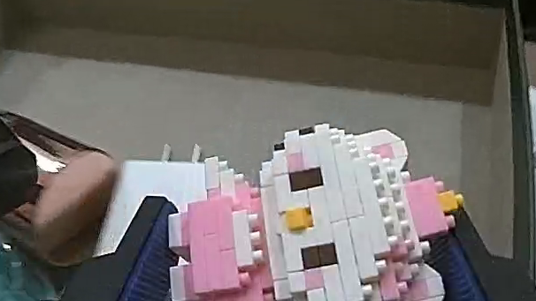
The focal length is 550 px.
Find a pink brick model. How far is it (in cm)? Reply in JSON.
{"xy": [320, 248], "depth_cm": 9.2}
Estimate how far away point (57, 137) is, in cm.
17.8
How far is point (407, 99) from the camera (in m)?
0.234
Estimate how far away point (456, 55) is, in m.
0.228
